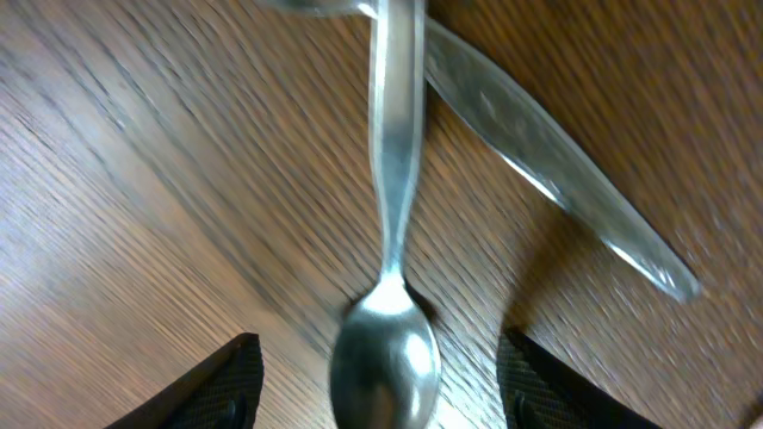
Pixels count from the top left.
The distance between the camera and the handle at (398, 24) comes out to 7.2 centimetres.
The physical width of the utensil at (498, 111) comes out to 1.1 centimetres.
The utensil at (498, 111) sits 7.6 centimetres from the camera.
